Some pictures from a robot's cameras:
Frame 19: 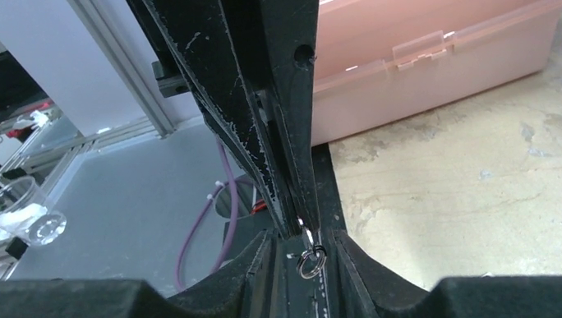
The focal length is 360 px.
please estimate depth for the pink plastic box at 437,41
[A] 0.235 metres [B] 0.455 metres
[B] 0.455 metres
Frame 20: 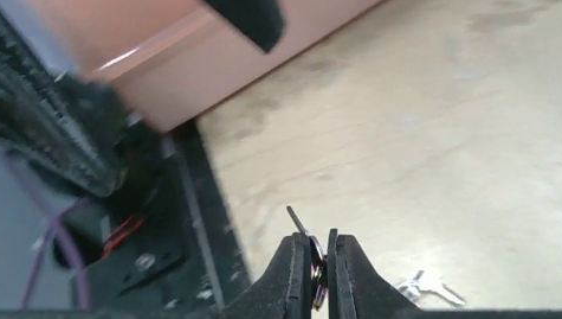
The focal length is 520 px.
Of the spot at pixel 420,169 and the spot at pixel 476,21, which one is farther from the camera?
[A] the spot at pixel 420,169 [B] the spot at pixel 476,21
[B] the spot at pixel 476,21
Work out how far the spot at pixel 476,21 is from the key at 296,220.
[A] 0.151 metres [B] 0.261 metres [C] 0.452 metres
[B] 0.261 metres
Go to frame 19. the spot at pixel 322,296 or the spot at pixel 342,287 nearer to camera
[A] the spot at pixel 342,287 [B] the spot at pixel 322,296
[A] the spot at pixel 342,287
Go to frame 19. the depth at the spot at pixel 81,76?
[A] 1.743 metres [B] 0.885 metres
[B] 0.885 metres
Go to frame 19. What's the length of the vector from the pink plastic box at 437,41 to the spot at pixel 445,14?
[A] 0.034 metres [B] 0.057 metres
[A] 0.034 metres
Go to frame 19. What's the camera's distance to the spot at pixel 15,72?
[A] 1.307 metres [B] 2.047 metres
[A] 1.307 metres
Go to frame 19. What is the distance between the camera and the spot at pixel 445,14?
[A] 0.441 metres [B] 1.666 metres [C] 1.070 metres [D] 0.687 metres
[A] 0.441 metres
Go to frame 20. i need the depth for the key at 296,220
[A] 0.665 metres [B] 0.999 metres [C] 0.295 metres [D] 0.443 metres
[D] 0.443 metres
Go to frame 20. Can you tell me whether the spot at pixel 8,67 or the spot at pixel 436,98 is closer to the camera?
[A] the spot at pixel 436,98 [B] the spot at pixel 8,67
[B] the spot at pixel 8,67
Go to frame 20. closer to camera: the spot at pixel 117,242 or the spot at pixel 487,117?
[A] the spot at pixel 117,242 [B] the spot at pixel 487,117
[B] the spot at pixel 487,117
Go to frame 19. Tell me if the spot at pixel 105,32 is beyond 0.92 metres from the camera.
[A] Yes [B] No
[B] No
